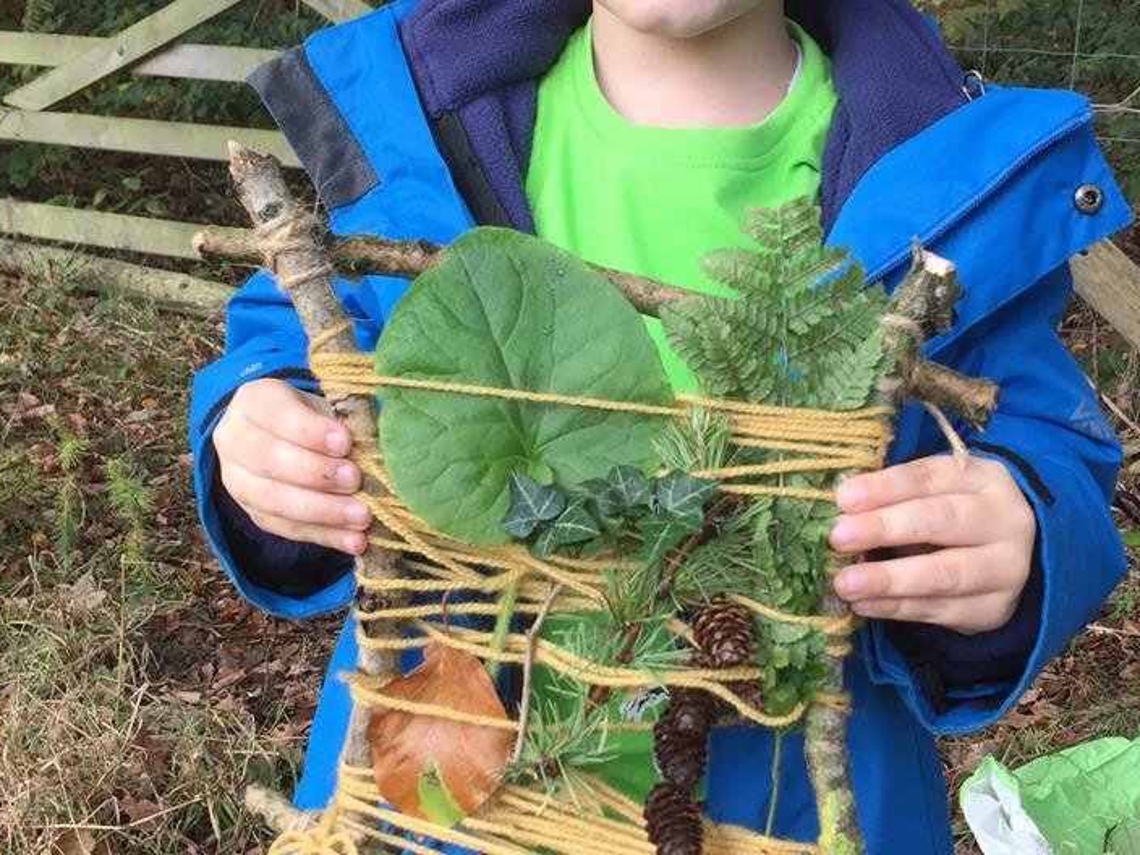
Actual length of the wooden stick near (627, 285), please. I need it in meters. Reply in plain English.

At full length, the wooden stick near (627, 285) measures close to 0.272 meters.

How wide do my fingers need to spread to hold the jacket cuff near (1053, 604)? I need it in meters. Reply in plain English.

Measured across, the jacket cuff near (1053, 604) comes to 0.111 meters.

